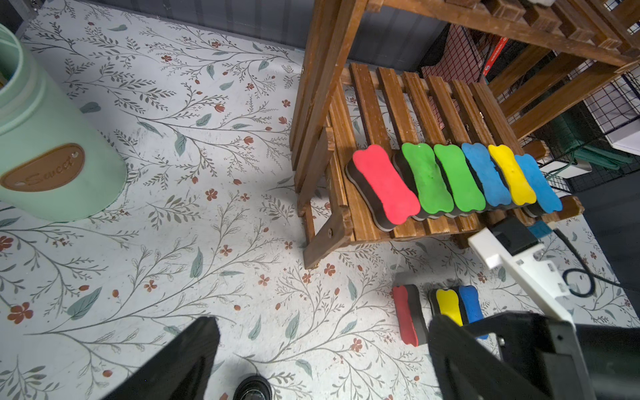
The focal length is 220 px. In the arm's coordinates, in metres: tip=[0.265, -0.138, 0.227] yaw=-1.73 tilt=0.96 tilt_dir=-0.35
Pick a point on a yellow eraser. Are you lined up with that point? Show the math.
Yellow eraser: at (448, 307)
Going straight down, the gripper lands at: (275, 323)
Gap right in the image: about 0.248 m
Gap up in the image: about 0.019 m
Image right, in the arm's axes = (cos(yaw), sin(yaw)) = (cos(-1.73), sin(-1.73)) = (-0.159, -0.987)
Image up, in the arm's axes = (-sin(yaw), cos(yaw)) = (0.987, -0.159)
Move = gap right * image right + gap up * image up = 0.248 * (-0.159, -0.987) + 0.019 * (0.987, -0.159) = (-0.021, -0.248) m
New position = tip + move = (0.265, -0.138) + (-0.021, -0.248) = (0.244, -0.386) m
Length of the move = sqrt((-0.021)^2 + (-0.248)^2) = 0.249 m
Lined up (within 0.02 m)? 0.249 >= 0.02, so no
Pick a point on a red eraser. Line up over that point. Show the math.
Red eraser: at (408, 318)
Going straight down, the gripper lands at: (275, 323)
Gap right in the image: about 0.171 m
Gap up in the image: about 0.004 m
Image right, in the arm's axes = (cos(yaw), sin(yaw)) = (cos(-1.73), sin(-1.73)) = (-0.159, -0.987)
Image up, in the arm's axes = (-sin(yaw), cos(yaw)) = (0.987, -0.159)
Move = gap right * image right + gap up * image up = 0.171 * (-0.159, -0.987) + 0.004 * (0.987, -0.159) = (-0.023, -0.169) m
New position = tip + move = (0.265, -0.138) + (-0.023, -0.169) = (0.242, -0.307) m
Length of the move = sqrt((-0.023)^2 + (-0.169)^2) = 0.171 m
Lined up to begin with (within 0.02 m)? 0.171 >= 0.02, so no
